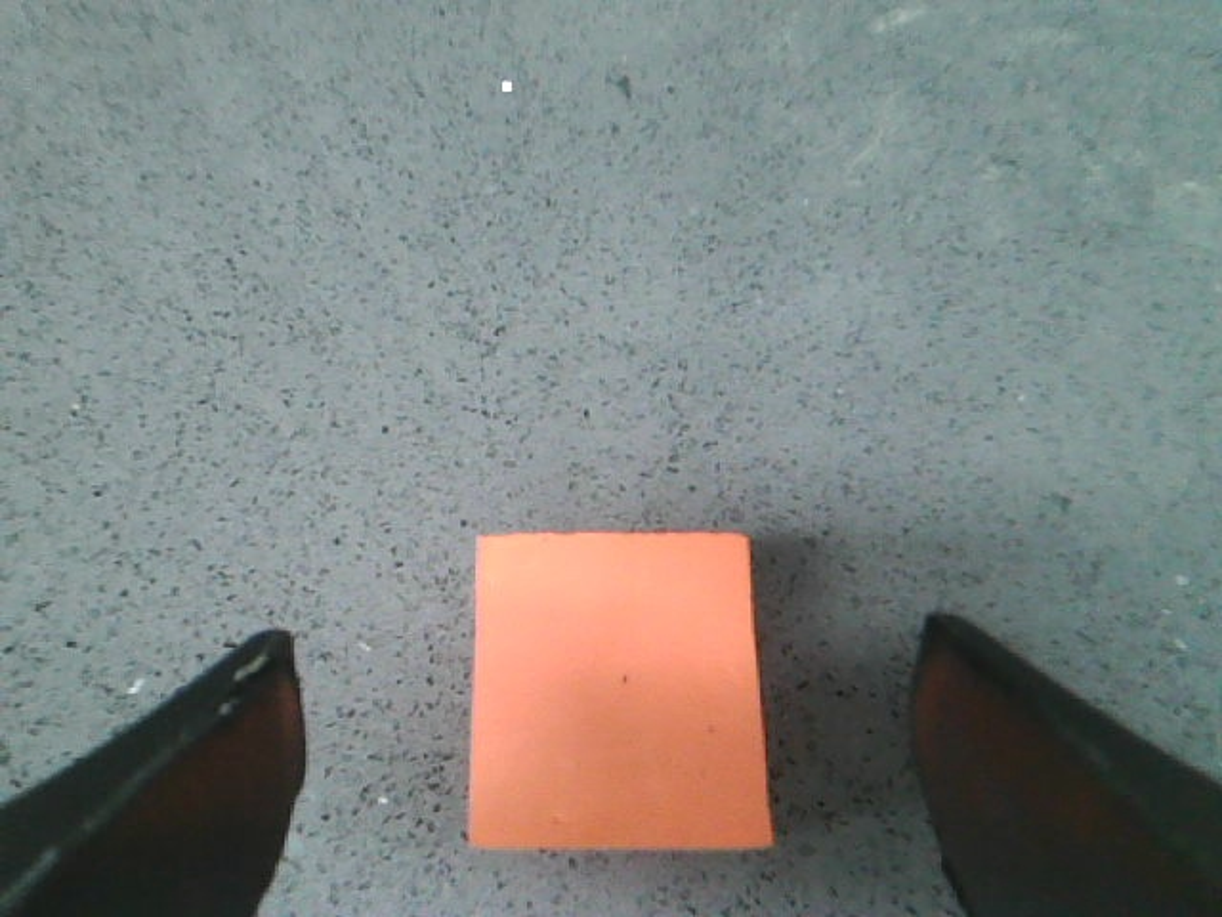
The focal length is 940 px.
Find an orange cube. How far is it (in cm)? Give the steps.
Location: (617, 717)
Edges: (620, 533), (620, 847)
Apparent span = 847 − 533 = 314 px
True span ≈ 6.2 cm
Depth = focal length × true span ÷ apparent span = 940 × 6.2 ÷ 314 = 18.6 cm
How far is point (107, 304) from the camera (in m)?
0.294
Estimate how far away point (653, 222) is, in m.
0.315
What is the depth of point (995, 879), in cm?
9.4
